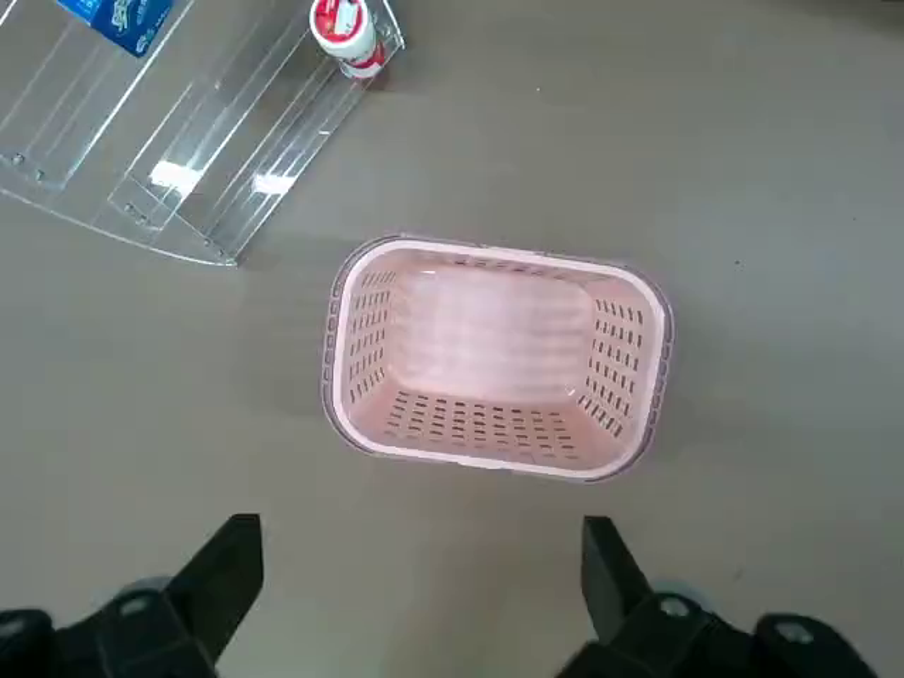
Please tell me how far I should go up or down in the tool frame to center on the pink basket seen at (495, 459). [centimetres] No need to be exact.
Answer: 10 down
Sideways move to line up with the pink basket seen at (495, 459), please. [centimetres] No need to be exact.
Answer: 4 right
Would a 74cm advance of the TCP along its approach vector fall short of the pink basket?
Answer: No.
